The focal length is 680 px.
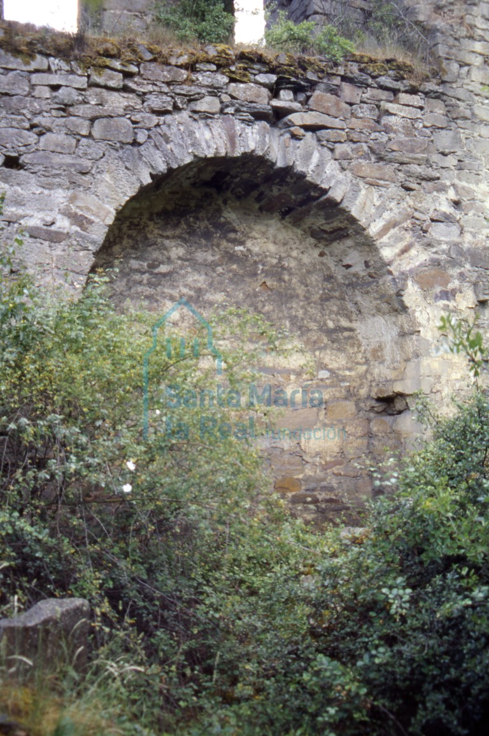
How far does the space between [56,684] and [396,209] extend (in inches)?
156

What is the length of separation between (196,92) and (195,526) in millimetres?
2896

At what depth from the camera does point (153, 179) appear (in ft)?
14.5

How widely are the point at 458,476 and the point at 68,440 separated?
5.81 feet

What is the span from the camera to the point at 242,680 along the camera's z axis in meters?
2.65

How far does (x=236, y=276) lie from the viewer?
5258 mm

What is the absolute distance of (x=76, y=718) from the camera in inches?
77.3

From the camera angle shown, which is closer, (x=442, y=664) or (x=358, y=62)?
(x=442, y=664)

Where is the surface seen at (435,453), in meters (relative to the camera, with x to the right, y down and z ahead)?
(0.95, 0.43, 3.42)

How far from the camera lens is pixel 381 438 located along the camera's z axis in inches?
206

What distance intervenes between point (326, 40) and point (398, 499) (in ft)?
11.5

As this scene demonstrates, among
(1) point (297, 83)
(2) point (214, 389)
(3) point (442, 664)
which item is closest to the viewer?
(3) point (442, 664)

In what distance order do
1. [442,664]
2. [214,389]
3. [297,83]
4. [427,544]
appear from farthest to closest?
[297,83]
[214,389]
[427,544]
[442,664]

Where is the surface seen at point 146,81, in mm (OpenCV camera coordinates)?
(-637, -1868, 4453)

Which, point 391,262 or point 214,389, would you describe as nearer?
point 214,389

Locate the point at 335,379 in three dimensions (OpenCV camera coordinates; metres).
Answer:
(0.72, 0.09, 5.40)

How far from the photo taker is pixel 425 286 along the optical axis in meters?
5.03

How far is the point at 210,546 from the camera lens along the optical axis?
3.41 m

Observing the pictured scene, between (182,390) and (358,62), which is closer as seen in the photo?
(182,390)

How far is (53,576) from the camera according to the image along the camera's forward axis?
277 centimetres

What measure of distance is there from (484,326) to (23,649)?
4090 mm

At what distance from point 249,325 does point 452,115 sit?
7.54 ft

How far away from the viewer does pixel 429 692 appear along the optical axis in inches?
90.2
